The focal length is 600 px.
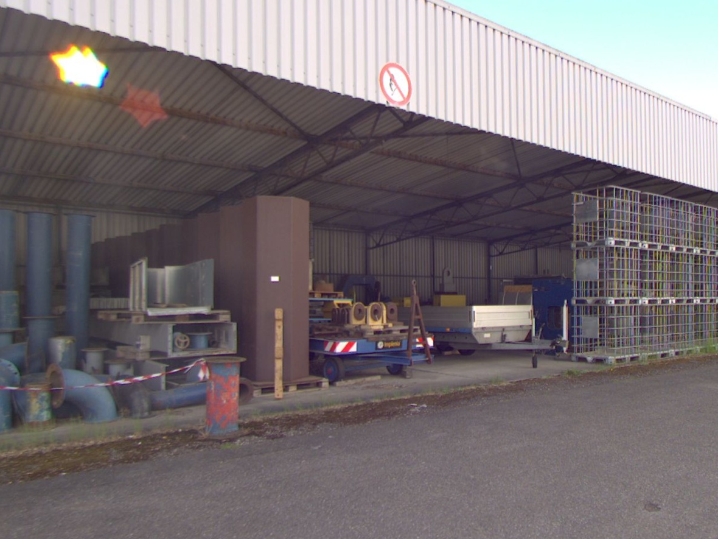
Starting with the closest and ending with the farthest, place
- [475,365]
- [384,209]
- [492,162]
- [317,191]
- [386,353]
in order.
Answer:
[386,353] < [475,365] < [492,162] < [317,191] < [384,209]

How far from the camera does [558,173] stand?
17597 mm

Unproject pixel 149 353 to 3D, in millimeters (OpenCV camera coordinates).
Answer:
(-2933, 1154, 8869)

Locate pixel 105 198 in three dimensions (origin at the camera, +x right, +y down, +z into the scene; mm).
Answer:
(-7685, -2063, 19455)

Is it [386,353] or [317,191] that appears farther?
[317,191]

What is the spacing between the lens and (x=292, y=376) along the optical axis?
8581 millimetres

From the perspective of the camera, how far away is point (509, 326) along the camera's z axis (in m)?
12.0

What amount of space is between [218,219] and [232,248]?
68 centimetres

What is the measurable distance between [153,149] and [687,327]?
43.8ft

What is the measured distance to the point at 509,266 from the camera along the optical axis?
3082 centimetres

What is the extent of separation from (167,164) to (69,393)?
10.7 m

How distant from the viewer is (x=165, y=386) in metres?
8.12

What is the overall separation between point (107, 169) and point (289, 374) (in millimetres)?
10598

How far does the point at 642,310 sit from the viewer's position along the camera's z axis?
13.8m

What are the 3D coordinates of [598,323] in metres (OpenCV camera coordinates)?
(4.79, 1.03, 11.66)

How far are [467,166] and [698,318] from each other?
7.38 m

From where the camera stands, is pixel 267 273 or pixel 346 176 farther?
pixel 346 176

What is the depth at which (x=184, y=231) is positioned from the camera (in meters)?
11.3

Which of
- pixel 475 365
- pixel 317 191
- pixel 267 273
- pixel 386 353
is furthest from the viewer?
pixel 317 191

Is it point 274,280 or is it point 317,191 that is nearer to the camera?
point 274,280

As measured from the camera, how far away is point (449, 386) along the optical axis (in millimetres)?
8671

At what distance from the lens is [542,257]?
32440 millimetres

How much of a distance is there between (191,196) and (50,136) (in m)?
5.77
